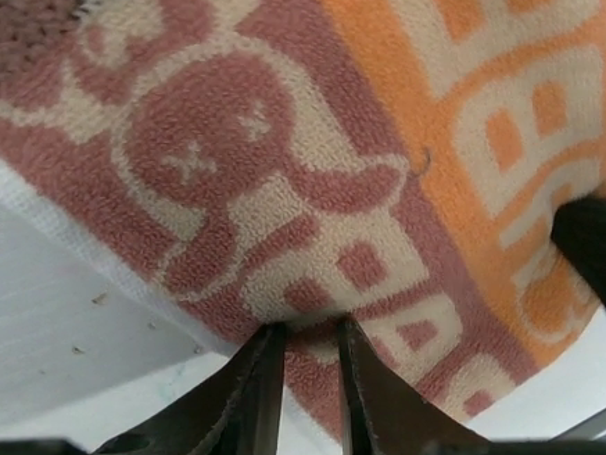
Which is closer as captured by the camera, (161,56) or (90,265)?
(161,56)

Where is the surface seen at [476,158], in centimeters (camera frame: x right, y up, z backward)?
(4.4, 1.7, -13.4)

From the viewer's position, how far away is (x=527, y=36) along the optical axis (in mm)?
122

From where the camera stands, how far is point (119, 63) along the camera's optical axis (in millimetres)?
98

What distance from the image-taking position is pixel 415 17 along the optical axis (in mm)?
111

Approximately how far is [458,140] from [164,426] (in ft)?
0.301

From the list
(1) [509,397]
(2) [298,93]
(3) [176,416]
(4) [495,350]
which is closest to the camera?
(3) [176,416]

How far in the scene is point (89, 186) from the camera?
0.107m

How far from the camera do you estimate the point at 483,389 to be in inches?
7.15

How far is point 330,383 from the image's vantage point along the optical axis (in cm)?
15.5

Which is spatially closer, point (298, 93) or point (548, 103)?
point (298, 93)

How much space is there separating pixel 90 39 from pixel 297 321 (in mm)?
80

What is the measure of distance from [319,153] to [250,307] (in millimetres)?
42

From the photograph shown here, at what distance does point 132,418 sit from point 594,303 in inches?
6.09

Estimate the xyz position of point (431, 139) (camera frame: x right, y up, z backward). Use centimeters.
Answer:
(3.1, 2.1, -12.7)

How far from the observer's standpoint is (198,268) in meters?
0.123

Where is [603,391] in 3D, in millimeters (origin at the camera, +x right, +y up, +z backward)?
(160, -88, -274)

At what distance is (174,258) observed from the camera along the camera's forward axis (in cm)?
12.1

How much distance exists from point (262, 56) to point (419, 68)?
3.6 cm

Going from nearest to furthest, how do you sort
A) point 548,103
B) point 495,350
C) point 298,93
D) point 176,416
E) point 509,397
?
1. point 176,416
2. point 298,93
3. point 548,103
4. point 495,350
5. point 509,397

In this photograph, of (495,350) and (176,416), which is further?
(495,350)

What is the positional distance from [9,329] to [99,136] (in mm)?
54

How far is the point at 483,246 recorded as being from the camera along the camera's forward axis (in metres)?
0.150
